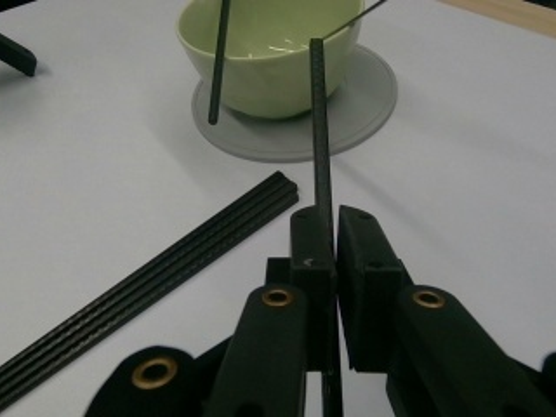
Of the two, point (551, 327) and the bowl seen at (271, 70), which is closest to the camera? point (551, 327)
So how far away from us is point (503, 324) in this picture? 17.3 centimeters
What depth would a depth sensor at the camera report for point (487, 139)? 24.5 centimeters
Are the camera and point (476, 277) separated by more than 10 centimeters? yes
